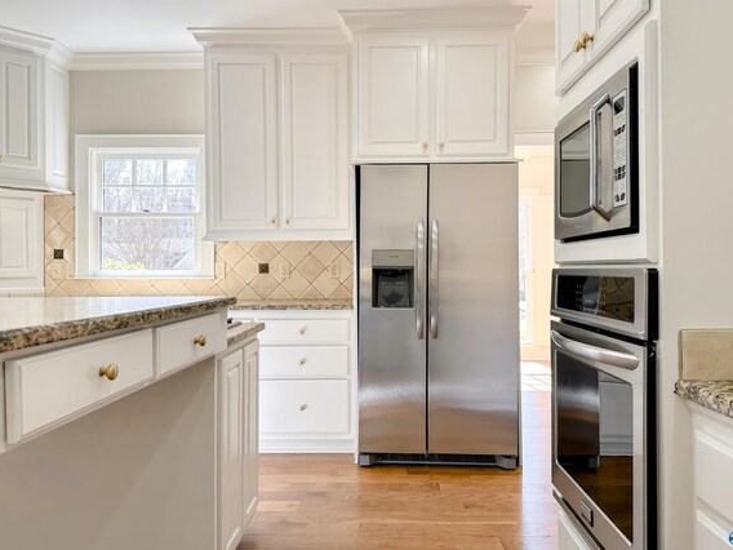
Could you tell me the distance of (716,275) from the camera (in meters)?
1.10

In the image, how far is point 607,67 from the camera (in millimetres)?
1315

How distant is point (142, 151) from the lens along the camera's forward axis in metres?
3.77

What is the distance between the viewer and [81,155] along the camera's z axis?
3739 millimetres

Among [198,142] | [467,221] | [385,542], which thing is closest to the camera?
[385,542]

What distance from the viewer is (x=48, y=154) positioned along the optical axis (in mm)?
3482

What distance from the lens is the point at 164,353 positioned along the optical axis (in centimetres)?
127

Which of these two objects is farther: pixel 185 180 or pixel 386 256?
pixel 185 180

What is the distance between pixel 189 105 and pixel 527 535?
11.2ft

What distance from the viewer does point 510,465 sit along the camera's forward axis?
9.64 ft

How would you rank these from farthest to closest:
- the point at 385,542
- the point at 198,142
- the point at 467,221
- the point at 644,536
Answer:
the point at 198,142 → the point at 467,221 → the point at 385,542 → the point at 644,536

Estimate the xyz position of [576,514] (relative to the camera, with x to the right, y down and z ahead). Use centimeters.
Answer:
(61, 70, 151)

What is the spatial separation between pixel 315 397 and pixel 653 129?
2.53 meters

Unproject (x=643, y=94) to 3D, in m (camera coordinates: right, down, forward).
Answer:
(0.60, -0.39, 1.13)

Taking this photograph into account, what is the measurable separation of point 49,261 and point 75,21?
165 centimetres

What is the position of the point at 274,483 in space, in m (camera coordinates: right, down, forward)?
(-0.49, 1.10, 2.75)

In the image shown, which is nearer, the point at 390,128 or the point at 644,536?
the point at 644,536

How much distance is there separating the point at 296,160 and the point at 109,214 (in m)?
1.54

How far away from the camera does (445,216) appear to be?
2.95 m

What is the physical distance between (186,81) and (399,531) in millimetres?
3239

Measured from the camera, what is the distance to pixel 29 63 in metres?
3.36

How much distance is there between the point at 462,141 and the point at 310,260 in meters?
1.36
